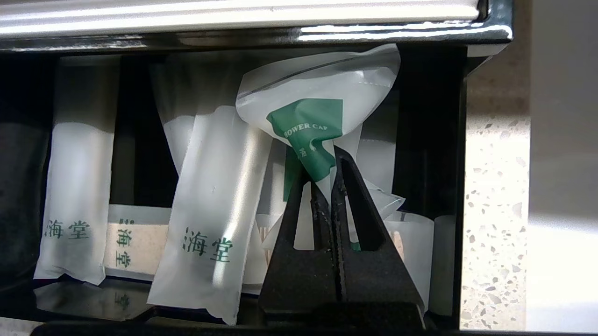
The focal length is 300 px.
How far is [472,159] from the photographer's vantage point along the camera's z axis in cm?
15.5

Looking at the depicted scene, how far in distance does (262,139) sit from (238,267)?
0.176 feet

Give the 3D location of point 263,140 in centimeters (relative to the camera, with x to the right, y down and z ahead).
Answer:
(-1.5, -1.4, 12.7)

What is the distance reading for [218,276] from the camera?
0.124 meters

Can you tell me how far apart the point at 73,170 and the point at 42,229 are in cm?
3.7

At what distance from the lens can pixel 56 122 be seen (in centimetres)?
15.5

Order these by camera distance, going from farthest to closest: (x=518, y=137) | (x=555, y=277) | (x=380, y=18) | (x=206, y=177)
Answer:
(x=555, y=277) > (x=518, y=137) > (x=206, y=177) > (x=380, y=18)

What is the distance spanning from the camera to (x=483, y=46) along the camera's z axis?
0.091m

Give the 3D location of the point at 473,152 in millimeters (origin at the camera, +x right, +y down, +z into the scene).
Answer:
(89, -10, 155)

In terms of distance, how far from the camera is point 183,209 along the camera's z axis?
127mm

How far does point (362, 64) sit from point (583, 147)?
0.275 meters

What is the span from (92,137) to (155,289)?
0.276 ft

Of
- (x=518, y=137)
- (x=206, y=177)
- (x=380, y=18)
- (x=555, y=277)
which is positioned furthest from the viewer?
(x=555, y=277)

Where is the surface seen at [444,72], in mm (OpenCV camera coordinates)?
(56, -39, 117)

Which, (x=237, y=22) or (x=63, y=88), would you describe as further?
(x=63, y=88)

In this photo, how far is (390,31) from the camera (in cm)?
9.2

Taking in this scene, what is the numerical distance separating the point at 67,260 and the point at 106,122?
0.072m

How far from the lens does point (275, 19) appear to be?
98mm

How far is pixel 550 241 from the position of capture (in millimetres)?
261

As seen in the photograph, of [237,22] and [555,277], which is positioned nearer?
[237,22]

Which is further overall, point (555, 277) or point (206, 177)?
point (555, 277)

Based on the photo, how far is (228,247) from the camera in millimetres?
124
